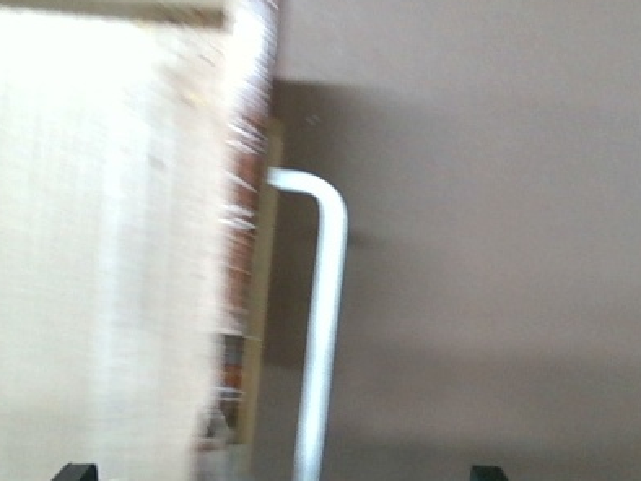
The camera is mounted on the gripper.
Which is farther away in this picture, pixel x=283, y=413 or pixel x=47, y=143? Tell me briefly. Between pixel x=47, y=143 and pixel x=283, y=413, the one that lies farther from the camera is pixel x=283, y=413.
Are the camera and pixel x=586, y=190 separated by more than 270 mm? Yes or no? yes
Is the distance from the camera to pixel x=96, y=189 smaller than the distance from the camera to pixel x=470, y=351? Yes or no? yes
How far are pixel x=142, y=247 and pixel x=47, y=143 from each other? Tell me briefly. The actual distance between pixel x=142, y=247 and pixel x=47, y=143 is close to 65 mm.
How far are pixel x=470, y=351 and pixel x=95, y=442 from each other? Tell me briefly. The estimated distance from pixel x=95, y=442 to pixel x=470, y=351 is 223 mm.
What's the distance from my viewpoint to pixel x=142, y=247? Tell me briefly. Pixel x=142, y=247 has a depth from the camera of 293 mm.
What distance separates pixel x=95, y=442 from the camera? Tell me briefly. In camera coordinates, pixel x=95, y=442 has a depth of 301 mm.
